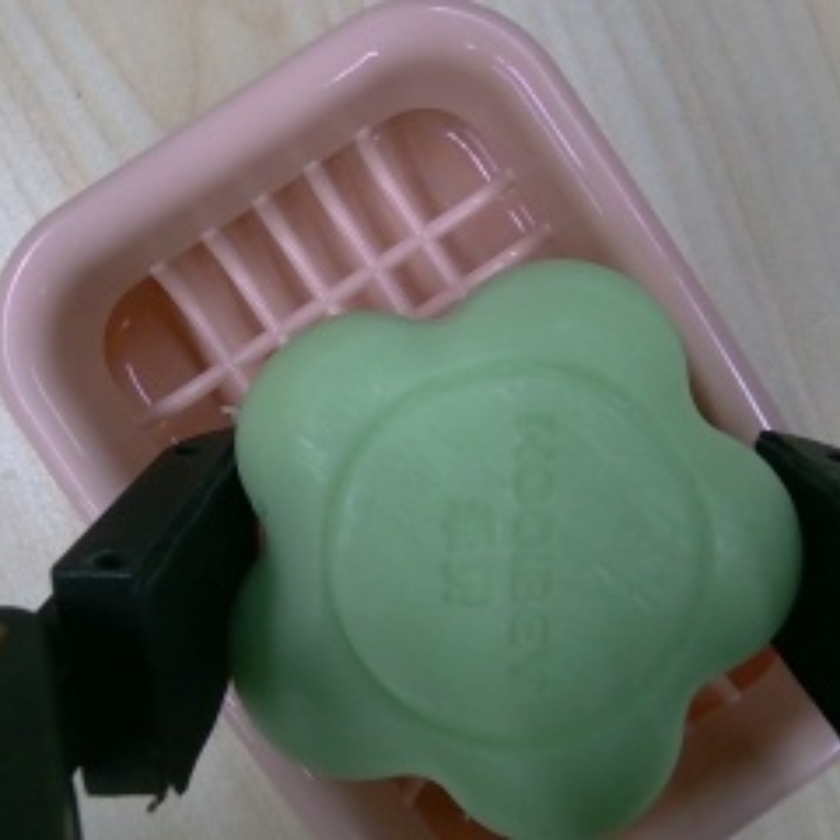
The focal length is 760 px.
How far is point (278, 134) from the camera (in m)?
0.098
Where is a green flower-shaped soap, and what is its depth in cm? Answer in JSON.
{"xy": [526, 568], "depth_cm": 6.9}
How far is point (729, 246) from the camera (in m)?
0.136
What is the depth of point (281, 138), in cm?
9.8
